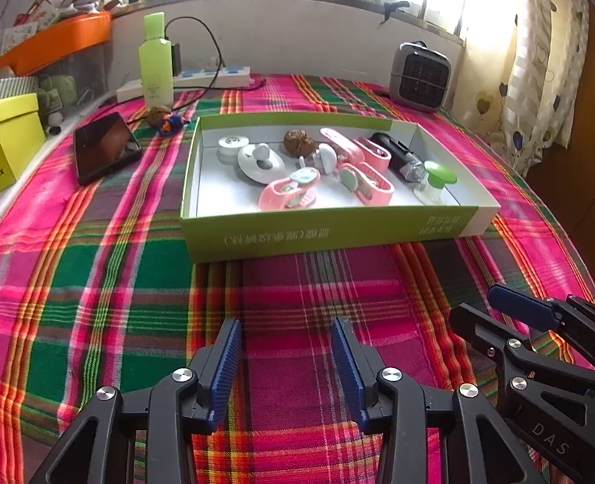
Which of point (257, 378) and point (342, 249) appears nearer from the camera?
point (257, 378)

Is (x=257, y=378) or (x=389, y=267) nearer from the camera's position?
(x=257, y=378)

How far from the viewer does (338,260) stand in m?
0.16

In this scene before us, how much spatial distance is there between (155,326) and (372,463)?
0.13 m

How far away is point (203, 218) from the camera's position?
124 millimetres

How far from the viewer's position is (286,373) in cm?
11.5

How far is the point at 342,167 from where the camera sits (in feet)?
0.70

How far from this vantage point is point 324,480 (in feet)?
0.26

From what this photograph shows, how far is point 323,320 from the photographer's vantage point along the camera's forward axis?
0.14 metres

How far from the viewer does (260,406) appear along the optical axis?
0.10 m

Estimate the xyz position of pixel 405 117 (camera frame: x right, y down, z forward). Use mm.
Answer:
(184, -212, 387)

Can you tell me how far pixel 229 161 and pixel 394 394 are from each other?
0.680ft

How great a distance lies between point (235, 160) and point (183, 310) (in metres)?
0.14

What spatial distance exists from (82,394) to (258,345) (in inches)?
4.04

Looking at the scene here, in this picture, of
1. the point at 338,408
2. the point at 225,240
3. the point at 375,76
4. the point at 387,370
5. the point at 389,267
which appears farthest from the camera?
the point at 375,76

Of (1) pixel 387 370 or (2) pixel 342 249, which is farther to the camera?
(2) pixel 342 249

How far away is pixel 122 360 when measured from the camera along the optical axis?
0.10 metres

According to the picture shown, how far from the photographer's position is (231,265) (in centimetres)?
15.3

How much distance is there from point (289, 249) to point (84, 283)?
13.6 cm

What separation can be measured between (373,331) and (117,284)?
153 mm

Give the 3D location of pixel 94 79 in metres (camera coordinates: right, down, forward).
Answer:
(-0.445, -0.375, 0.378)

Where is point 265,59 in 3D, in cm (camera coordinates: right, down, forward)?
(-7.1, -43.8, 52.4)

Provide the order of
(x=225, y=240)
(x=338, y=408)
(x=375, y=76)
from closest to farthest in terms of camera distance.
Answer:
(x=338, y=408) → (x=225, y=240) → (x=375, y=76)
